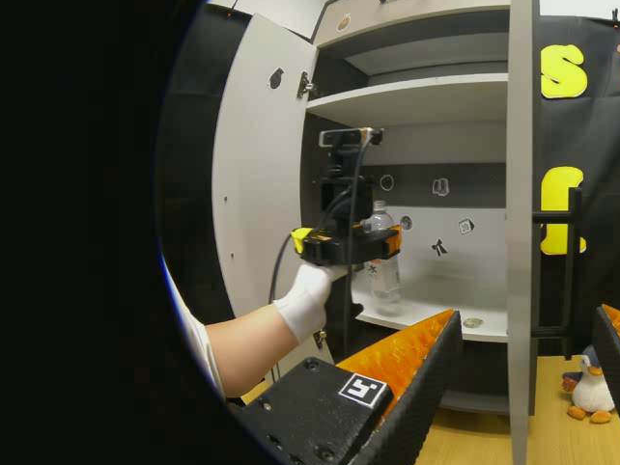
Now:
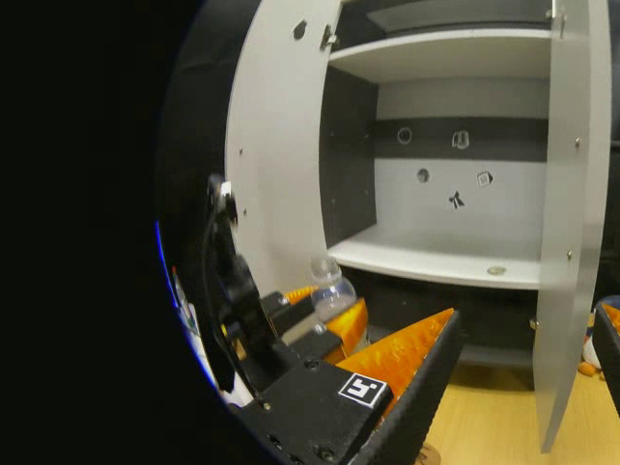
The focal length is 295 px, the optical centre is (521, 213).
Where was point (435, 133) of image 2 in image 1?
[416, 180]
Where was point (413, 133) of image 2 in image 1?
[395, 180]
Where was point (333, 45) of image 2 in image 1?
[310, 93]
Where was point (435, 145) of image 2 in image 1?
[416, 192]
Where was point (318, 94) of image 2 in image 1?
[296, 142]
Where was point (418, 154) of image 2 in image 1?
[400, 202]
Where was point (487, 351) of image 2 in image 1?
[469, 397]
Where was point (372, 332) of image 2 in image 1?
hidden
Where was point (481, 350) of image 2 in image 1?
[464, 396]
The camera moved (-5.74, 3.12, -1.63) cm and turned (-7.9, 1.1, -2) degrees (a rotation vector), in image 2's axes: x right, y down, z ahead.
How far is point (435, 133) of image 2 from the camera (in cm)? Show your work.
Same point in image 1: (416, 180)
Lens distortion: too large to triangulate
Depth ≈ 71.8 cm
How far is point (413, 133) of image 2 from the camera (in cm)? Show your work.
Same point in image 1: (395, 180)
Lens distortion: too large to triangulate
Depth ≈ 72.0 cm
